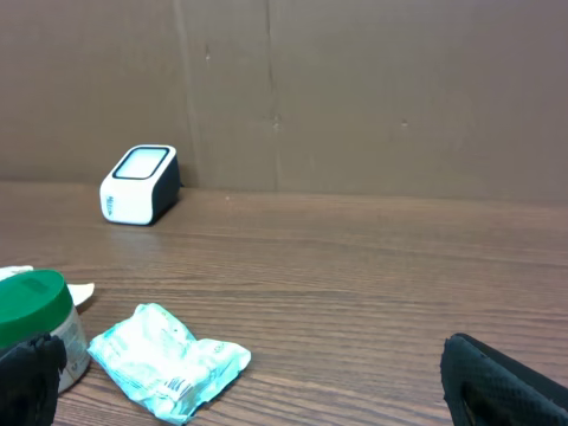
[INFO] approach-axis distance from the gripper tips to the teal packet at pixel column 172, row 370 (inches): 5.7
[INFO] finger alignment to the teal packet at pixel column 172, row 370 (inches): 2.7 left, 6.4 down
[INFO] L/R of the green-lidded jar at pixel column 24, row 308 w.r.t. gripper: left
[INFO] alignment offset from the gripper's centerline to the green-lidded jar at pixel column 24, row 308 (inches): 6.8 left, 4.3 down
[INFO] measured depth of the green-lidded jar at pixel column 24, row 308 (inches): 10.9
